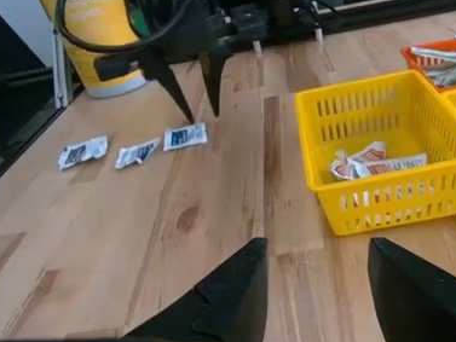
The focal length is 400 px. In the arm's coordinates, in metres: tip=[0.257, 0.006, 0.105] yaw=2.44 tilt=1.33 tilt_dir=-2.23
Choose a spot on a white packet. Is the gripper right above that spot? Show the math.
White packet: pixel (87, 150)
Spot straight below the gripper: below the image
Offset right in the image ≈ -0.267 m
Offset up in the image ≈ 0.325 m
Image right, in the arm's axes = (cos(yaw), sin(yaw)) = (cos(2.44), sin(2.44)) = (-0.764, 0.645)
Image up, in the arm's axes = (-sin(yaw), cos(yaw)) = (-0.645, -0.764)
Move = offset right · image right + offset up · image up = -0.267 · (-0.764, 0.645) + 0.325 · (-0.645, -0.764) = (-0.006, -0.421) m
New position = tip + move = (0.257, 0.006) + (-0.006, -0.421) = (0.251, -0.415) m
Length of the move = √((-0.006)² + (-0.421)²) = 0.421 m
Lined up (within 0.02 m)? 0.421 ≥ 0.02, so no
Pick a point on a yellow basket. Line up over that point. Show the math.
Yellow basket: pixel (388, 108)
Spot straight below the gripper: below the image
Offset right in the image ≈ 0.071 m
Offset up in the image ≈ 0.265 m
Image right, in the arm's axes = (cos(yaw), sin(yaw)) = (cos(2.44), sin(2.44)) = (-0.764, 0.645)
Image up, in the arm's axes = (-sin(yaw), cos(yaw)) = (-0.645, -0.764)
Move = offset right · image right + offset up · image up = 0.071 · (-0.764, 0.645) + 0.265 · (-0.645, -0.764) = (-0.225, -0.157) m
New position = tip + move = (0.257, 0.006) + (-0.225, -0.157) = (0.032, -0.151) m
Length of the move = √((-0.225)² + (-0.157)²) = 0.274 m
Lined up to begin with (within 0.02 m)? 0.274 ≥ 0.02, so no
